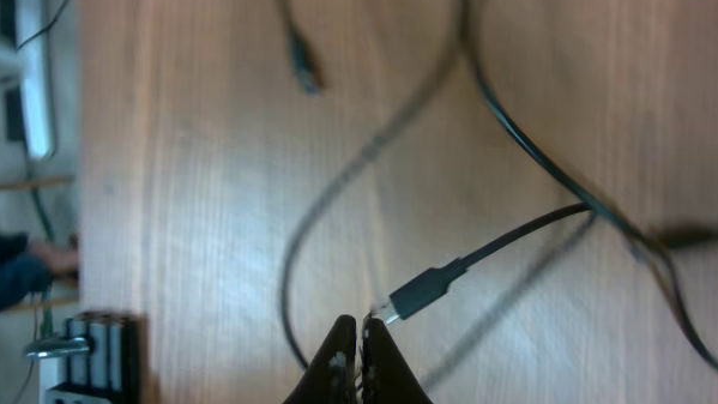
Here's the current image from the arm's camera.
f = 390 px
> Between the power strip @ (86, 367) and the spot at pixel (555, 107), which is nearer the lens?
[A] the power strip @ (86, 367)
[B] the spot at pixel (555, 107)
B
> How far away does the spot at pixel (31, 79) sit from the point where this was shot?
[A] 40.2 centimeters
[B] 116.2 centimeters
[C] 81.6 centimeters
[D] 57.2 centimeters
C
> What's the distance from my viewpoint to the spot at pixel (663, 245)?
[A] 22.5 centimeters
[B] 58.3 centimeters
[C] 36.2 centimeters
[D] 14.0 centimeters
A
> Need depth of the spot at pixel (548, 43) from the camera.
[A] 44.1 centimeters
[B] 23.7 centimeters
B
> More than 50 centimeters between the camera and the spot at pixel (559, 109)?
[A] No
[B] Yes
A
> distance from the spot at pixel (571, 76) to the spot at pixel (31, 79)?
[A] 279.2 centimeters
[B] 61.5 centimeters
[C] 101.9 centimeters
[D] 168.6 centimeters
C
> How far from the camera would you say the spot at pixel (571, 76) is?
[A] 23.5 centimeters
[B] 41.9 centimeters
A
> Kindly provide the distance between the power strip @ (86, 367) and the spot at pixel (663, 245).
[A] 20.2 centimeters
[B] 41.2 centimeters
B
